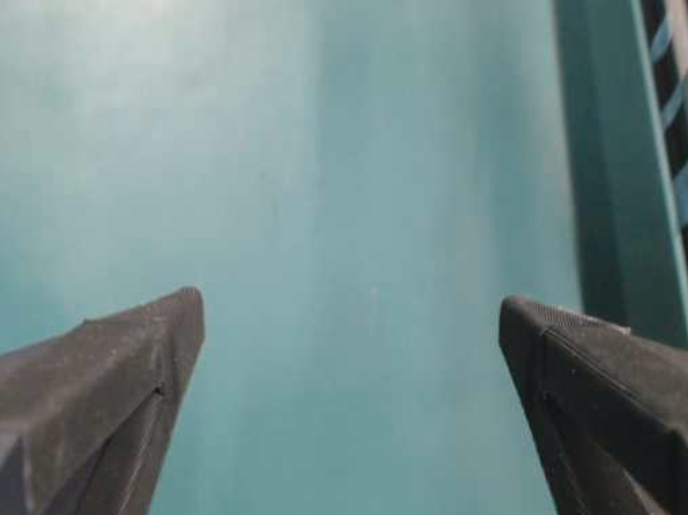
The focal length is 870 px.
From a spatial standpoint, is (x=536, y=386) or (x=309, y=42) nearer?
(x=536, y=386)

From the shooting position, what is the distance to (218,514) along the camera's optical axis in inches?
9.51

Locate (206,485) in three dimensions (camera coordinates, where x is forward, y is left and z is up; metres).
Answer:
(0.245, 0.039, -0.065)

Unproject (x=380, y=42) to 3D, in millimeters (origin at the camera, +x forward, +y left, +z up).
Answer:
(331, -14, 81)

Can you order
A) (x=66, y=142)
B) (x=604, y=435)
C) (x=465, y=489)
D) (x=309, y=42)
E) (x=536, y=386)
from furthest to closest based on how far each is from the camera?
1. (x=309, y=42)
2. (x=66, y=142)
3. (x=465, y=489)
4. (x=536, y=386)
5. (x=604, y=435)

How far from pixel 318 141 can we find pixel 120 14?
9.5cm

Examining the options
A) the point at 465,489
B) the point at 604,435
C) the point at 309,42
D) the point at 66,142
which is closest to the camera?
the point at 604,435

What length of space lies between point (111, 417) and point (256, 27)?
0.24 m

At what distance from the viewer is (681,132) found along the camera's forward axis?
0.28 m

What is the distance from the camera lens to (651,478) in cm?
9.8

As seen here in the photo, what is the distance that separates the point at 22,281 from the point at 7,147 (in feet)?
0.18

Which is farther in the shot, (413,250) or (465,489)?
(413,250)

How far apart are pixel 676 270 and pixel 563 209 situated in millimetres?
42

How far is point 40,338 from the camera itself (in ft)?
0.87

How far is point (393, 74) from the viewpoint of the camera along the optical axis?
32.4cm

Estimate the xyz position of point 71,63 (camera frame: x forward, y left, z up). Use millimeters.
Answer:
(318, 100, 71)

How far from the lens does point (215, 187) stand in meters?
0.29

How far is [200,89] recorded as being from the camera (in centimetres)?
31.5

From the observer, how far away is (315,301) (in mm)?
276

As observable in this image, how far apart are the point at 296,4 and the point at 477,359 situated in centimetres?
15.9

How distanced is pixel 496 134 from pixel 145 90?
5.02 inches

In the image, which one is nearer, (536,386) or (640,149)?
(536,386)

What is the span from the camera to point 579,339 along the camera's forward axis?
0.13m
